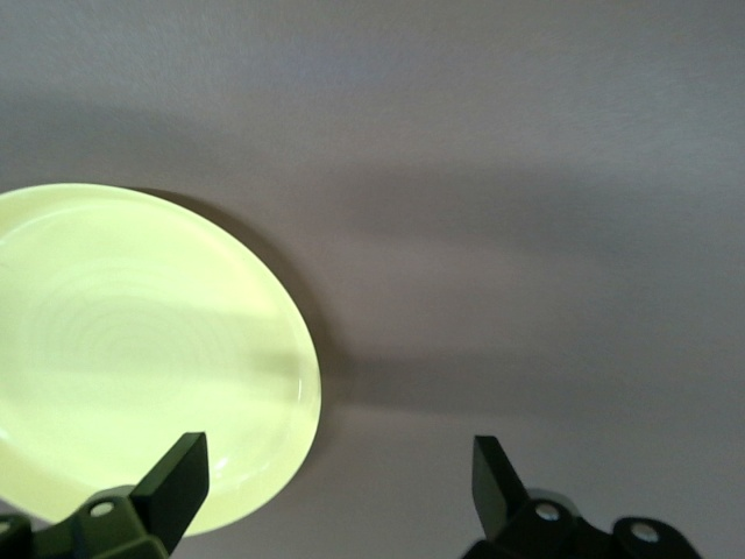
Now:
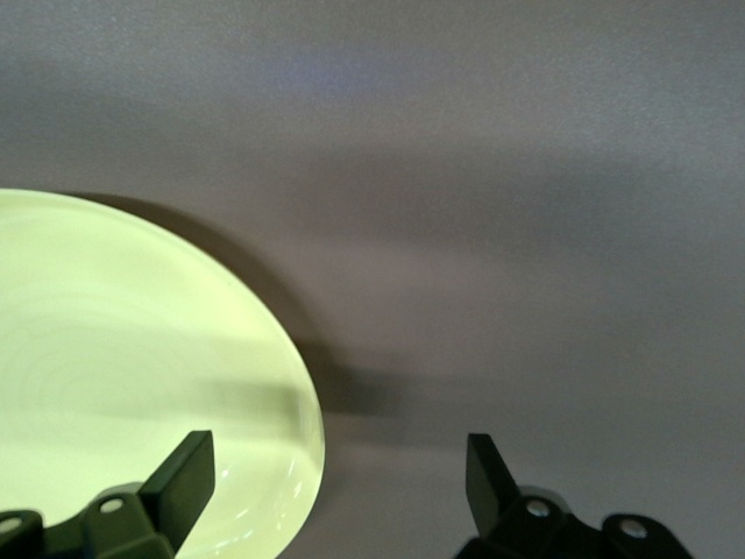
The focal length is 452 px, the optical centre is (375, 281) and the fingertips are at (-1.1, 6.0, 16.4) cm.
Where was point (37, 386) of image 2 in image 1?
[90, 343]
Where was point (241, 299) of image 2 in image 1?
[262, 281]
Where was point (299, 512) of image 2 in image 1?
[299, 456]
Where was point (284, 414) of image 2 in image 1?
[290, 381]
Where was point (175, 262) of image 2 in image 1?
[209, 245]
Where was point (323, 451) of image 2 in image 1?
[320, 408]
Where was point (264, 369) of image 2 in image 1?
[277, 342]
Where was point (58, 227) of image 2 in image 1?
[115, 214]
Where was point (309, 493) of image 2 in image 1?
[307, 441]
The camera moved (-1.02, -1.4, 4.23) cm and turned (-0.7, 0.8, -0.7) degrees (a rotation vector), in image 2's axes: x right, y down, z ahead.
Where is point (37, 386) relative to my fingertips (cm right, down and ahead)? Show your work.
In image 1: (90, 343)
Lens distortion: small
Corrected for the turn = (90, 343) rotated by (0.7, -0.8, 0.7) degrees = (81, 334)
Shift in y = 334 - 386 = -52 px
Pixels from centre = 334 - 281 = 53 px
Depth = (focal length × move down - pixels from centre × move ahead) / shift = (452 × (-1.4) - 53 × 4.23) / (-52) = (-632.8 - 224.19) / (-52) = -856.99 / (-52) = 16.5 cm
Right of the camera ≈ -12.5 cm
Down from the camera ≈ 3.9 cm
Offset = (right, down, depth) - fingertips = (-12.5, 3.9, 16.5) - (-1.1, 6.0, 16.4) = (-11.4, -2.1, 0.1) cm
If I closed now, would that point be between the fingertips? no
